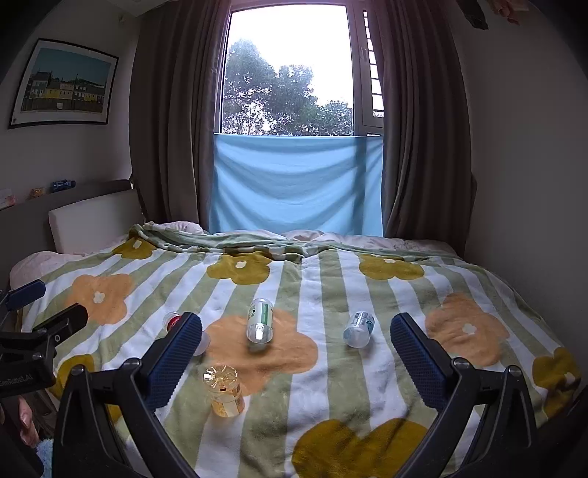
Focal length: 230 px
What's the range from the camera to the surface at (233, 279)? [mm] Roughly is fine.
758
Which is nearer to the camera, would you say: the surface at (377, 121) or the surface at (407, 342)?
surface at (407, 342)
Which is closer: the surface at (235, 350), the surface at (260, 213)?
surface at (235, 350)
